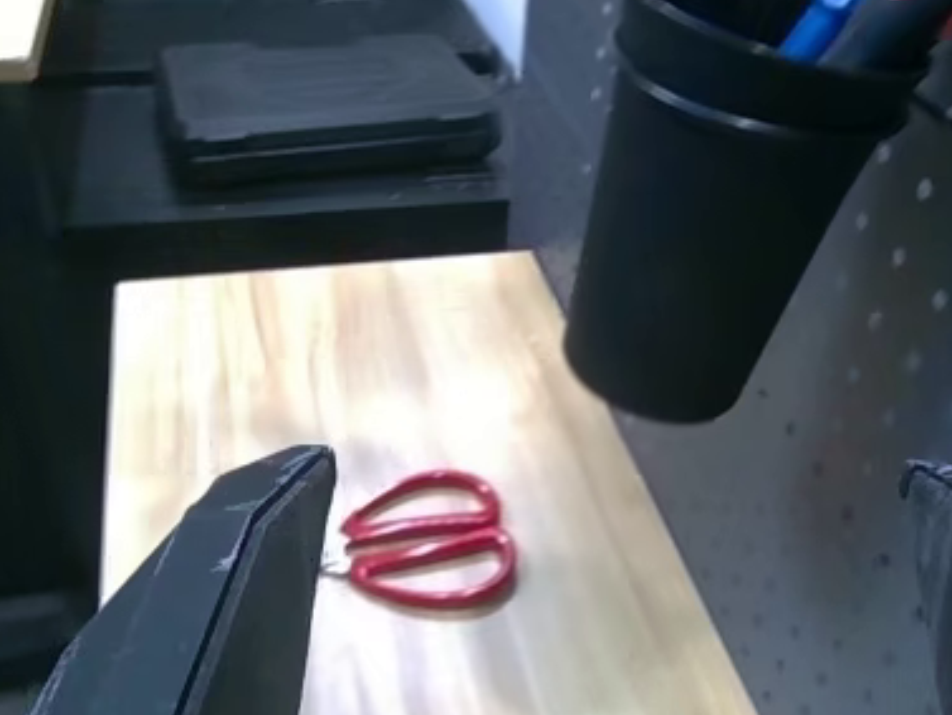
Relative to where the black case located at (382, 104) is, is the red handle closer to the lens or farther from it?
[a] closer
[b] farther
a
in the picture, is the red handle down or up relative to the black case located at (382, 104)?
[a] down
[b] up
a
